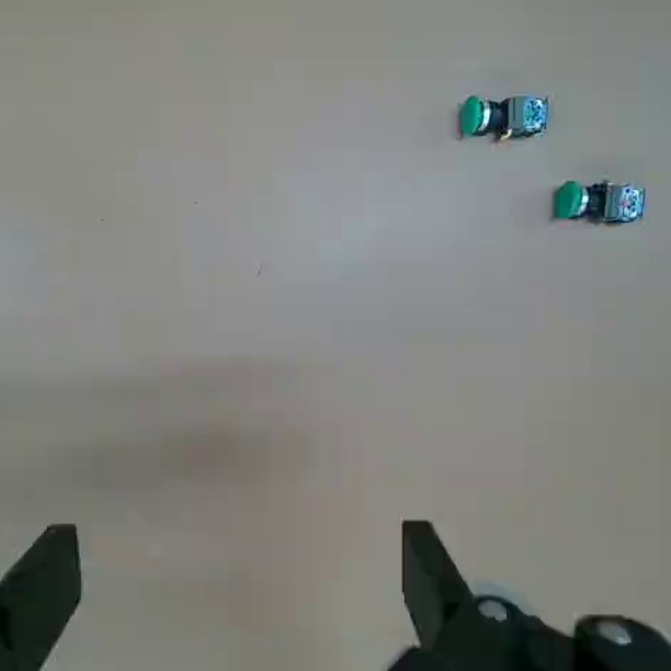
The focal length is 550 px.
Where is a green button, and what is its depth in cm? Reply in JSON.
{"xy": [470, 111], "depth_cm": 54.6}
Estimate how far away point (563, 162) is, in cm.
57.2
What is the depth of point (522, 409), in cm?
60.1
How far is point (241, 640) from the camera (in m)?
0.64
